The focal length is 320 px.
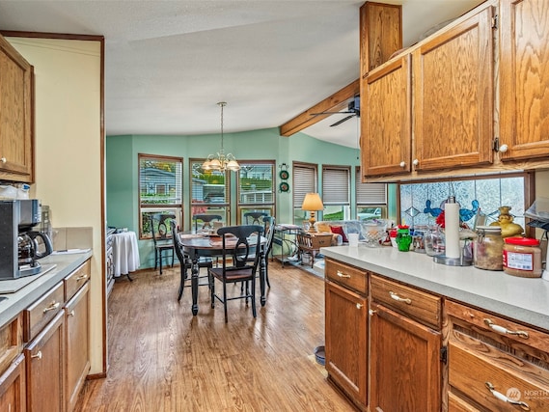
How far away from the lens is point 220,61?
9.82 feet

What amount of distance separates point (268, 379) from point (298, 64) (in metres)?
2.85

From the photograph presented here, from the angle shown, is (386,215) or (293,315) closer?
(293,315)

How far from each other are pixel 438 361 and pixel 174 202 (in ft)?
17.5

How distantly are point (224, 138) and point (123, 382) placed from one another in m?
4.86

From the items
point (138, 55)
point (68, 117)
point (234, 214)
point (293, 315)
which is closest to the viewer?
point (68, 117)

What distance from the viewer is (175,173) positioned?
6.00 meters

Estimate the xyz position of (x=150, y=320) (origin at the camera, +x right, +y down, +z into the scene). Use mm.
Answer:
(-1255, 1165, 3249)

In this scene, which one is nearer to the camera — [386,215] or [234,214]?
[234,214]

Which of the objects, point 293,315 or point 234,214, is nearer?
point 293,315

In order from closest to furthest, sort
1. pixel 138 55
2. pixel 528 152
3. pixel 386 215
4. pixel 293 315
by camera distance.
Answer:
pixel 528 152, pixel 138 55, pixel 293 315, pixel 386 215

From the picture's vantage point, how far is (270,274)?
5.29 meters

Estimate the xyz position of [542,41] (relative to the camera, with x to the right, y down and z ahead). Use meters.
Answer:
(1.02, -0.63, 1.24)

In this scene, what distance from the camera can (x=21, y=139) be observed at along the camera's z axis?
1.95m

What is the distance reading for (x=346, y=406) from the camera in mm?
1928

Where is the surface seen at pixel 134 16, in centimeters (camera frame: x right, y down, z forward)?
(-88, -119, 201)

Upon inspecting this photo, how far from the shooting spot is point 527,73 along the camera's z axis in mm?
1290

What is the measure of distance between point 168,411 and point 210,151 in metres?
4.94

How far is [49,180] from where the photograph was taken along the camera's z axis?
2.15 m

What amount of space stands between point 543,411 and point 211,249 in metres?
2.71

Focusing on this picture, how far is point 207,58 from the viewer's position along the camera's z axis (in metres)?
2.90

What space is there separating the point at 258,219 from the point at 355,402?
4.52m

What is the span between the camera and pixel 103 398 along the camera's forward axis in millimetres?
1998
